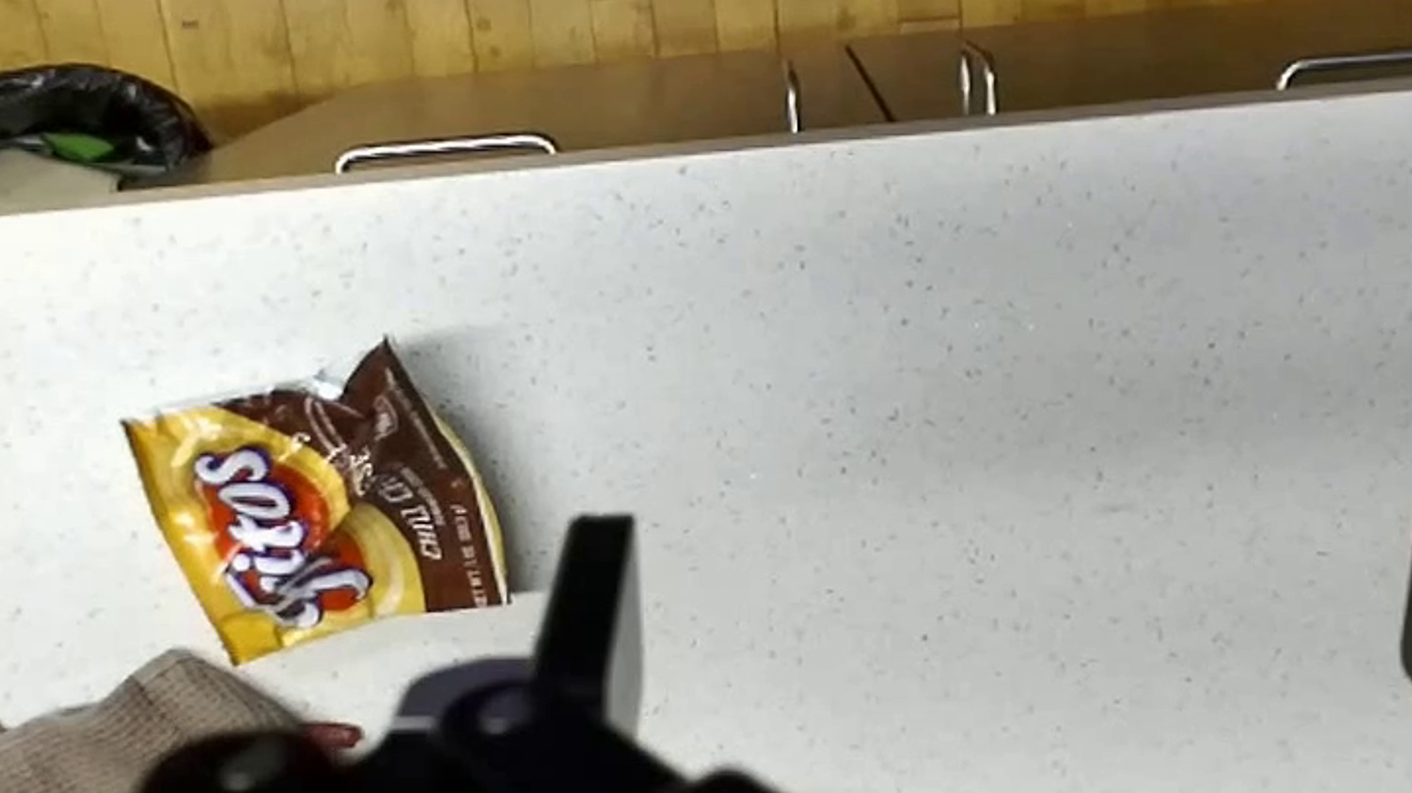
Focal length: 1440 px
### Give the position of the packet in the camera frame (x right, y down, z forward), in m.
(-0.164, 0.030, 0.546)

